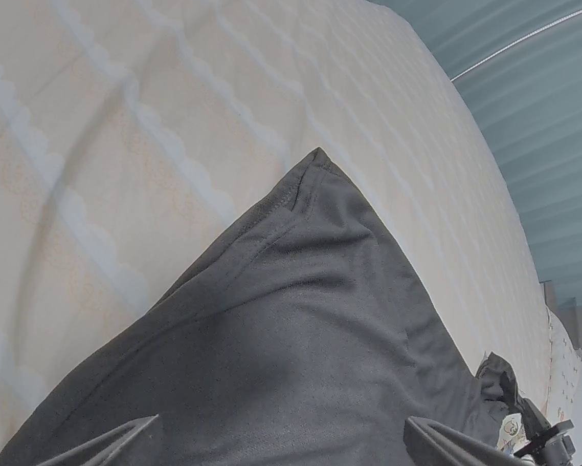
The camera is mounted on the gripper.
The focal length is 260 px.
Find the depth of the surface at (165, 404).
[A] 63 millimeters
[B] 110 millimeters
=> B
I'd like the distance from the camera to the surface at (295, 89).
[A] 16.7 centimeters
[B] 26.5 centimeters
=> B
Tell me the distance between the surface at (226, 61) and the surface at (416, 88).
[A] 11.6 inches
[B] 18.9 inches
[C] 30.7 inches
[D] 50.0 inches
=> B
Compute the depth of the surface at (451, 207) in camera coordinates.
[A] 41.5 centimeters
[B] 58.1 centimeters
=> A
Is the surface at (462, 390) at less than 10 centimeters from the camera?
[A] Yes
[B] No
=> B
